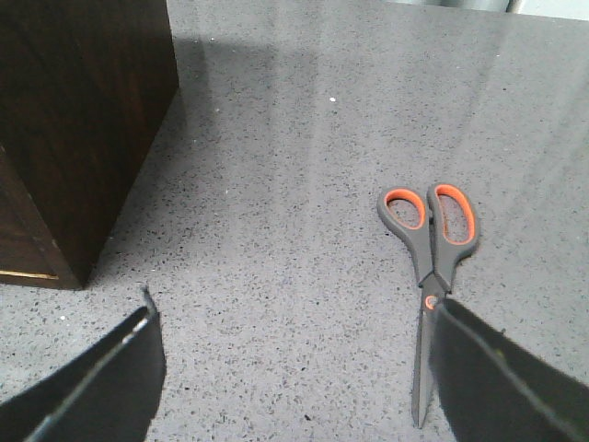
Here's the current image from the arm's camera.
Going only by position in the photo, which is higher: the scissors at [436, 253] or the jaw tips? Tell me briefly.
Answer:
In the photo, the scissors at [436, 253] appears higher than the jaw tips.
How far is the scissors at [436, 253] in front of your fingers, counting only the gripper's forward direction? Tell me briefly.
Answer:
About 19.9cm.
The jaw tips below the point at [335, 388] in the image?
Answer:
No.
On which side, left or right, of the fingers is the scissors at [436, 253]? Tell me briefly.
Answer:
Right!
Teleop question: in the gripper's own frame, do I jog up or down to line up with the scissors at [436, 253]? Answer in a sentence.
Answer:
Shift down.
